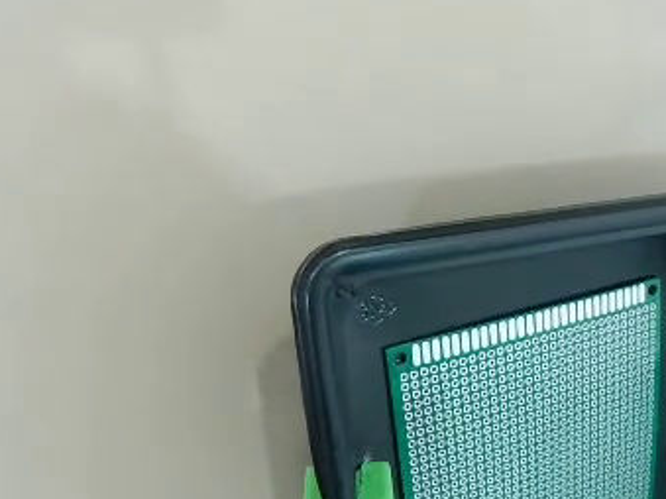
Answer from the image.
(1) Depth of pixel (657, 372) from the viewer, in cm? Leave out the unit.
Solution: 16.1
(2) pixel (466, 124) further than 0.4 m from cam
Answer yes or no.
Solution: No.
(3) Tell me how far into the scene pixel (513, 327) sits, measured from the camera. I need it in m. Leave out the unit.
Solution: 0.146
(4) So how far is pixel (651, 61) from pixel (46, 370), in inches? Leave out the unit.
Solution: 6.1
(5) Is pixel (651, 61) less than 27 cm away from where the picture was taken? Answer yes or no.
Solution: Yes.
